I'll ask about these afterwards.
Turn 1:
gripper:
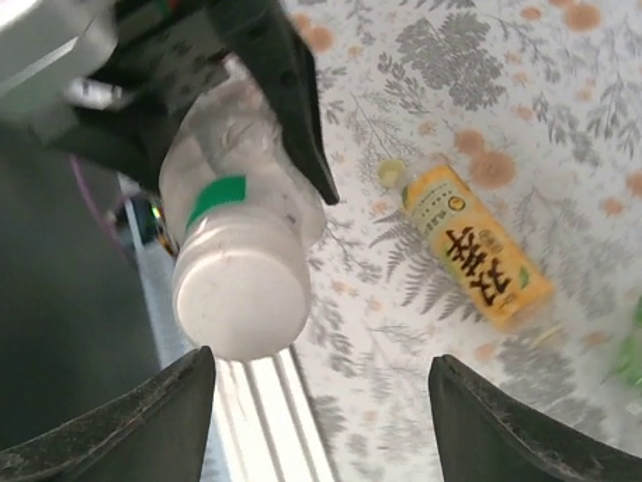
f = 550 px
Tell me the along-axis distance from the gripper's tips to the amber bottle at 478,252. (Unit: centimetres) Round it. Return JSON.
{"answer_cm": 25}
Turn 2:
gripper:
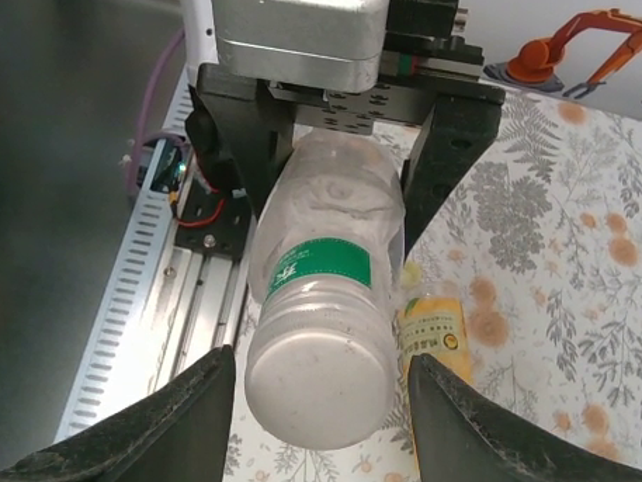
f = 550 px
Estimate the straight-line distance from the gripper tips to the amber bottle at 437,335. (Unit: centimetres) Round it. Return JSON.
{"answer_cm": 37}
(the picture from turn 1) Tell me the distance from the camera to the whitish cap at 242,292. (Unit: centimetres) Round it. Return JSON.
{"answer_cm": 15}
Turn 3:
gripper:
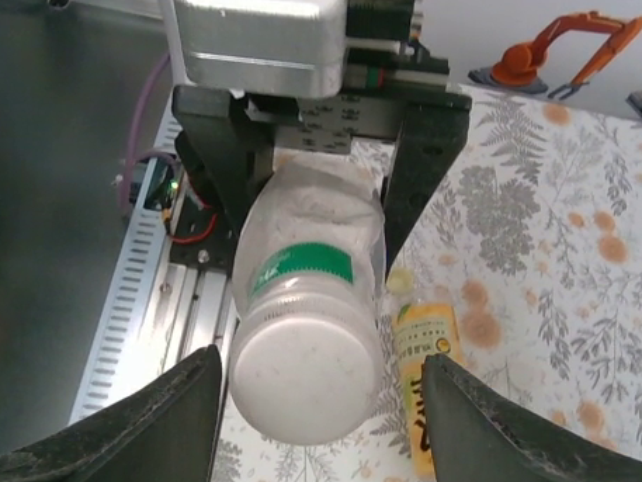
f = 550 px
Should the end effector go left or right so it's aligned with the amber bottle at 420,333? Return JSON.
{"answer": "right"}
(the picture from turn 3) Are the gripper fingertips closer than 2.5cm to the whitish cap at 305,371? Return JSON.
{"answer": true}
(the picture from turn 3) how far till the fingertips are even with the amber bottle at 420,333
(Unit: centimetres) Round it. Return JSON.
{"answer_cm": 23}
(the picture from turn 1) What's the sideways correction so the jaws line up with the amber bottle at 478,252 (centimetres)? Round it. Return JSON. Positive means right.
{"right_cm": 13}
